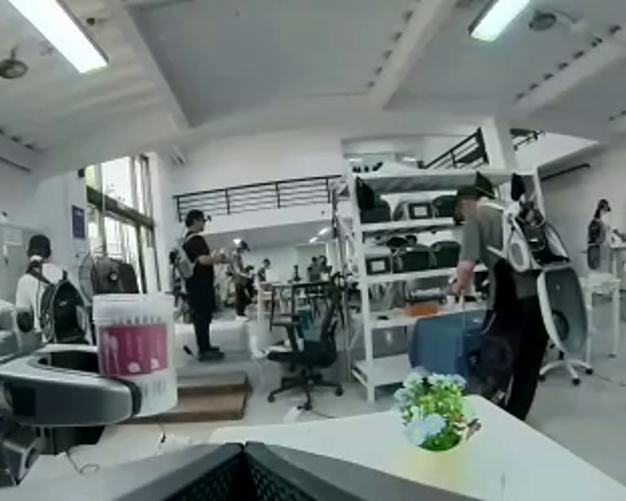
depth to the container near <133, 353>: 0.15 m
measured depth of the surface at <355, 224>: 2.43 m
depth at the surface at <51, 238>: 2.76 m
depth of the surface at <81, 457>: 1.36 m
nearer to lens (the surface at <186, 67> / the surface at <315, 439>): the surface at <315, 439>
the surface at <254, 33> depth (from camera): 1.99 m
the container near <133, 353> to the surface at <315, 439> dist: 0.58 m
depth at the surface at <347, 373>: 2.86 m
